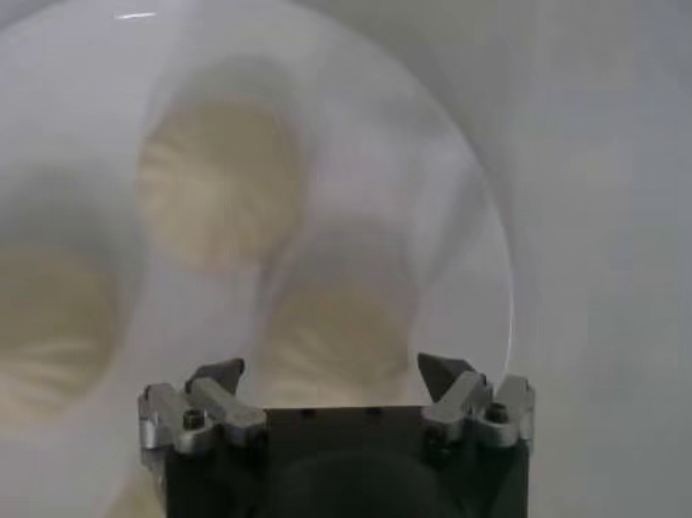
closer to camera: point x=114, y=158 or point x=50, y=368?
point x=50, y=368
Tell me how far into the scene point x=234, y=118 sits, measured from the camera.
21.6 centimeters
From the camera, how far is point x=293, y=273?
25.3 centimeters
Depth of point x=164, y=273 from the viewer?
23.6 centimeters
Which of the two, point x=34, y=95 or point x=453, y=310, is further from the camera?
point x=453, y=310
